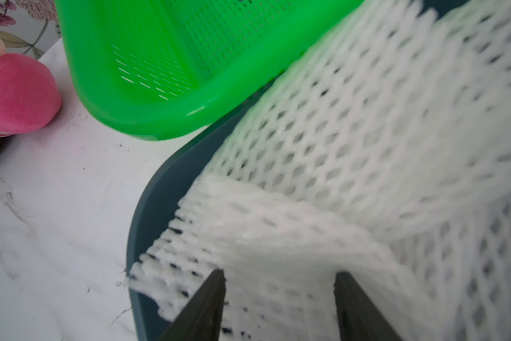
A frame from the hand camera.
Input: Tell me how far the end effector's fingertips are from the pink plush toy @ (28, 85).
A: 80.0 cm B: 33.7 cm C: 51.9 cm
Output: B
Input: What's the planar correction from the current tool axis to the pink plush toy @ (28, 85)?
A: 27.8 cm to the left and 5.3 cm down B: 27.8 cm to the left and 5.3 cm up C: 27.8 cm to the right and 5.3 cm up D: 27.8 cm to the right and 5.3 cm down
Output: B
